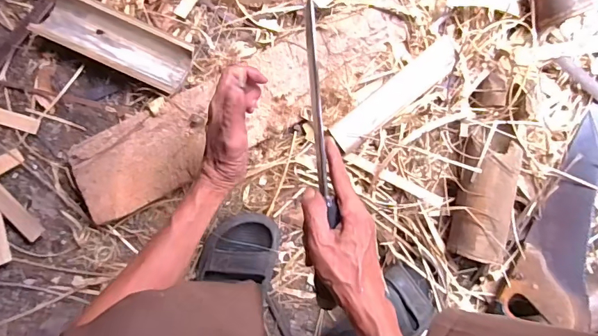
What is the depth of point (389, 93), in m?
0.617
